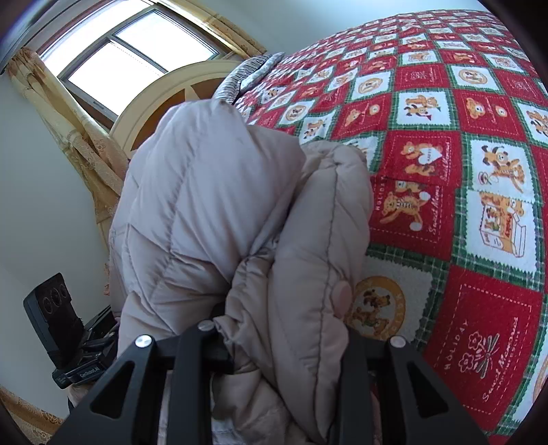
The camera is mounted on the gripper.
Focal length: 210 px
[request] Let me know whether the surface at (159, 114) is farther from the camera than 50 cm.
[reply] Yes
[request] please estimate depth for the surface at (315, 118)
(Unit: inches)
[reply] 13.3 in
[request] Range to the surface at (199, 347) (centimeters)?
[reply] 6.5 cm
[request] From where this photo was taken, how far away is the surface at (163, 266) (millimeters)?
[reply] 101 mm
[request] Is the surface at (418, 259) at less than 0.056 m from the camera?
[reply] No
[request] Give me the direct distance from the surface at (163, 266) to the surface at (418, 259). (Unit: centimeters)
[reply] 17.7 cm
